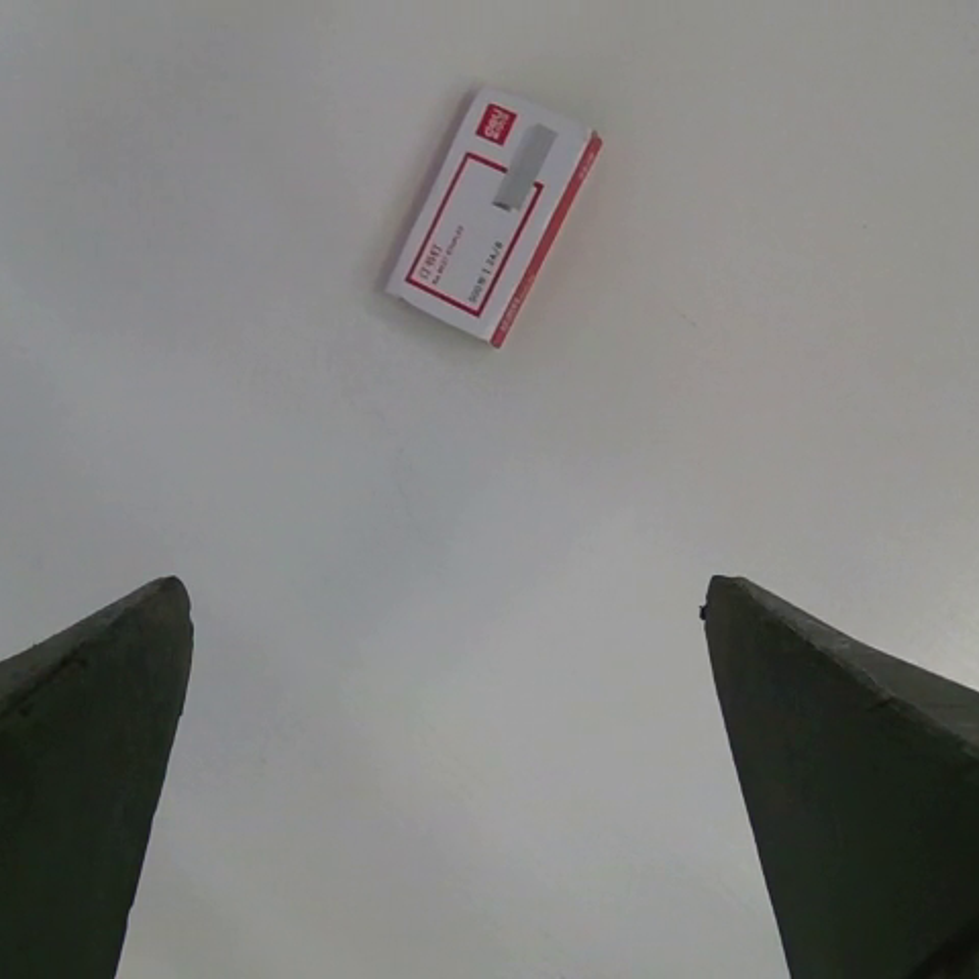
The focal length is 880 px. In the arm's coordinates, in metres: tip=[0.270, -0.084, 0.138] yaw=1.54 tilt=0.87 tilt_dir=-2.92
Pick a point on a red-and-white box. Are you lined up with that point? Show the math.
Red-and-white box: pixel (494, 213)
Going straight down, the gripper lands at: (567, 534)
Offset right in the image ≈ -0.021 m
Offset up in the image ≈ 0.097 m
Image right, in the arm's axes = (cos(yaw), sin(yaw)) = (cos(1.54), sin(1.54)) = (0.031, 1.000)
Image up, in the arm's axes = (-sin(yaw), cos(yaw)) = (-1.000, 0.031)
Move = offset right · image right + offset up · image up = -0.021 · (0.031, 1.000) + 0.097 · (-1.000, 0.031) = (-0.098, -0.018) m
Goal = tip + move = (0.270, -0.084) + (-0.098, -0.018) = (0.172, -0.102) m
Distance to move = √((-0.098)² + (-0.018)²) = 0.100 m
Lined up (within 0.02 m)? 0.100 ≥ 0.02, so no
